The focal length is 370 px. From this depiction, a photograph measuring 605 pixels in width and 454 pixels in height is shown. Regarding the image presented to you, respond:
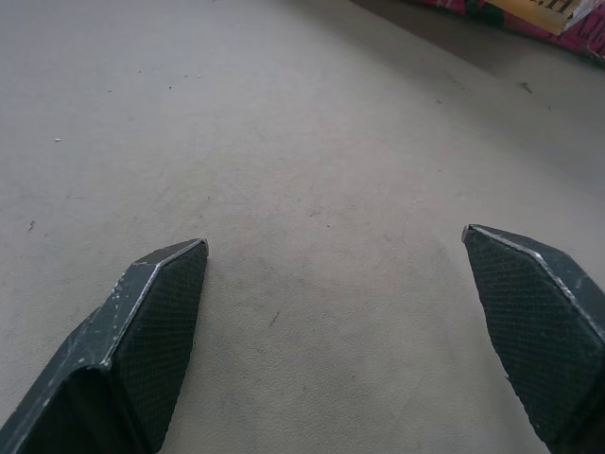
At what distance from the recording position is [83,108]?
0.13 m

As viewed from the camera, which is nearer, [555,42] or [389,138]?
[389,138]

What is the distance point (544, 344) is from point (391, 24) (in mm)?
183

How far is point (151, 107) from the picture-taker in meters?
0.14

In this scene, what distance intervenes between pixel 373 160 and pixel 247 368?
86 millimetres

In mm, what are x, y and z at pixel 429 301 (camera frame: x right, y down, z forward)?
(37, 21, 107)

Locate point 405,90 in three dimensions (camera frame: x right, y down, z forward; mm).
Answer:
(46, -62, 166)

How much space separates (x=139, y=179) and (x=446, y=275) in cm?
10.0

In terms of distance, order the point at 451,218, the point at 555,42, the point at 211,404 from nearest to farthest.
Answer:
the point at 211,404 → the point at 451,218 → the point at 555,42

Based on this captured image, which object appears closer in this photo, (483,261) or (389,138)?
(483,261)

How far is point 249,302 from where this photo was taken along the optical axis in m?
0.10

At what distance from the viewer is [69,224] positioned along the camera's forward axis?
0.11 metres

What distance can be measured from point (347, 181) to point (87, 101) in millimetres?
97

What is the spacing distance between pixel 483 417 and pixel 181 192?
4.12 inches

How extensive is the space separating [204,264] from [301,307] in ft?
0.10

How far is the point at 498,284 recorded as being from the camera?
85 millimetres

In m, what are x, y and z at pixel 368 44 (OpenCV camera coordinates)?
(0.032, -0.090, 0.182)

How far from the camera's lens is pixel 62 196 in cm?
11.1

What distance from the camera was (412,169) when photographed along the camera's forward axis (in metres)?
0.14

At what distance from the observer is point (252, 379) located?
0.09m

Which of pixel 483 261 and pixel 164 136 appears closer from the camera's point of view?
pixel 483 261

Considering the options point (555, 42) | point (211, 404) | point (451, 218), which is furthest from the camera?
point (555, 42)

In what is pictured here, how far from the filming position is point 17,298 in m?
0.09
